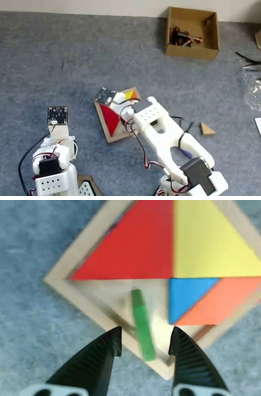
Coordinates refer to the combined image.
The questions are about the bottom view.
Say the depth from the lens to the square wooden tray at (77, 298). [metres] 0.127m.
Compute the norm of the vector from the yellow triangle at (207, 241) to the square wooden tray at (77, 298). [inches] 3.7in.
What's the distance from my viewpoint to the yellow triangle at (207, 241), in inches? 4.6in.
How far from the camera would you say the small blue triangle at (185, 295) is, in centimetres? 12.8cm.
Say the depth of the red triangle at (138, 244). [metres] 0.116m.
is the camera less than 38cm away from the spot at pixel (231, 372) Yes.
